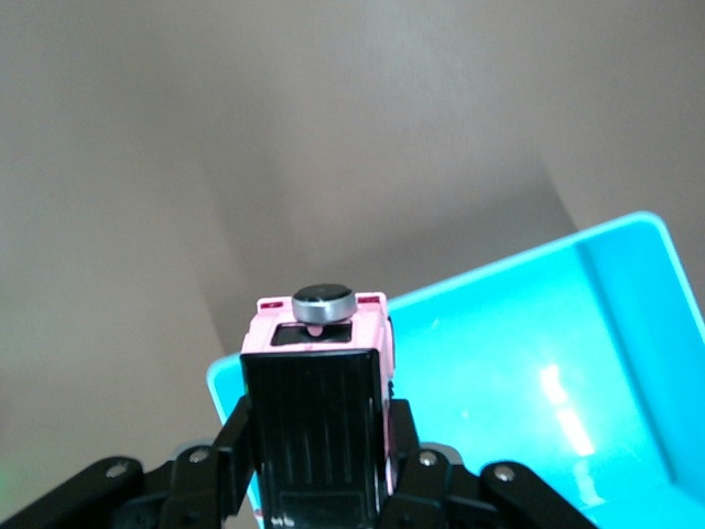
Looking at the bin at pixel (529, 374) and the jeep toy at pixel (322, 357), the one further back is the bin.
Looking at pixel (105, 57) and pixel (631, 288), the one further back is pixel (105, 57).
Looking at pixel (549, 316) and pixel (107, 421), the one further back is pixel (107, 421).
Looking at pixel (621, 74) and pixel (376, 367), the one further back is pixel (621, 74).
